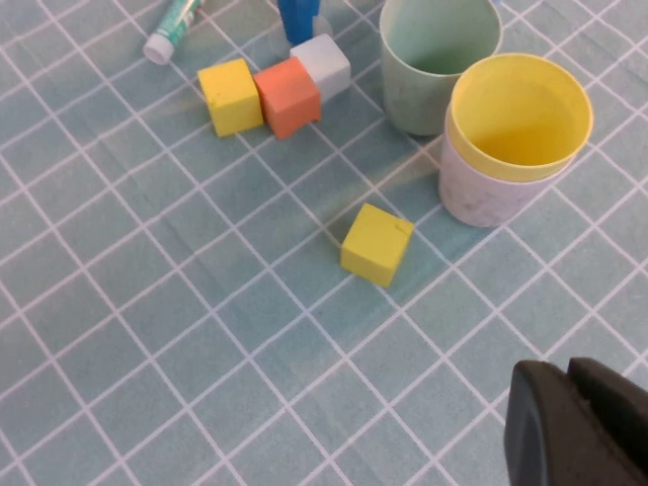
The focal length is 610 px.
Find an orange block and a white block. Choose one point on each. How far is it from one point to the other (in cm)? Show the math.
Orange block: at (291, 98), depth ≈ 41.9 cm
White block: at (325, 61), depth ≈ 44.0 cm
Difference across the image ≈ 3.9 cm
Depth difference = 44.0 − 41.9 = 2.1 cm
Distance = √(difference across the image² + depth difference²) = √(3.9² + 2.1²) = 4.4 cm
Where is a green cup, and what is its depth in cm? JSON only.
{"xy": [432, 37], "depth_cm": 43.6}
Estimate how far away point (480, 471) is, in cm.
36.3
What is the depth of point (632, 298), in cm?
40.3
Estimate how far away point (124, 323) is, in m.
0.40
